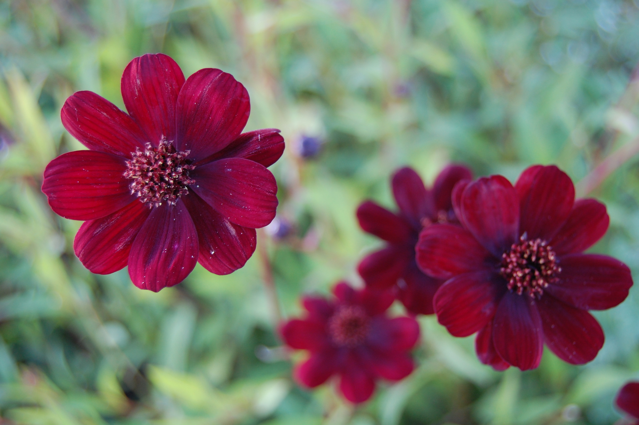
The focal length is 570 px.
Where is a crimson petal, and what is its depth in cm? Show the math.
Pixel: (86, 184)
Opposite edges: (42, 184), (127, 185)
Apparent size = √((127 - 42)² + (185 - 184)²) = 85 px
Actual size ≈ 1.7 cm
Distance from the camera = focal length · actual size / apparent size = 570 · 1.7 / 85 = 11.4 cm
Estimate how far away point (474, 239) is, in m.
0.121
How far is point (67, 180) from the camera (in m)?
0.112
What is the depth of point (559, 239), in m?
0.124
